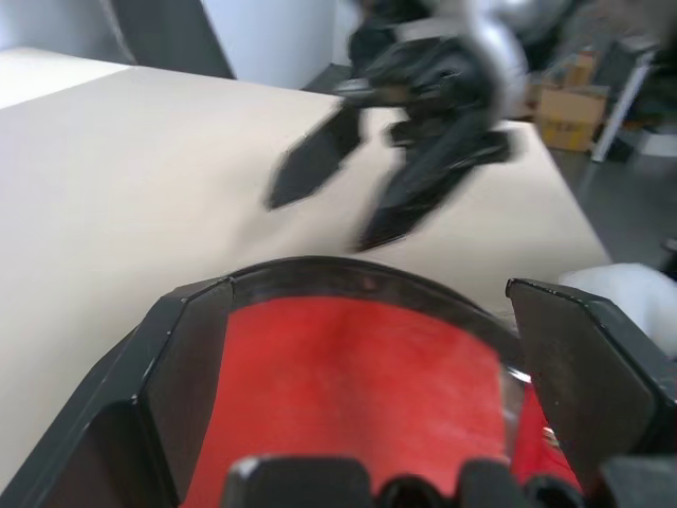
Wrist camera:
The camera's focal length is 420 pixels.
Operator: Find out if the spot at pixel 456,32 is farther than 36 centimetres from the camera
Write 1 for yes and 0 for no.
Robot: 0
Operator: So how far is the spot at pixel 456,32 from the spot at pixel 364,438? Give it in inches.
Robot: approx. 6.8 inches
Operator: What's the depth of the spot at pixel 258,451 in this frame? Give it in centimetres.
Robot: approx. 16.1 centimetres
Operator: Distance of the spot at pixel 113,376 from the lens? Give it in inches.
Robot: approx. 2.4 inches
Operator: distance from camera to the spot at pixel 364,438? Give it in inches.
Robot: approx. 6.6 inches
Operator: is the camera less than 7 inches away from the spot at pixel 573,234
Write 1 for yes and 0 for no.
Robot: 0
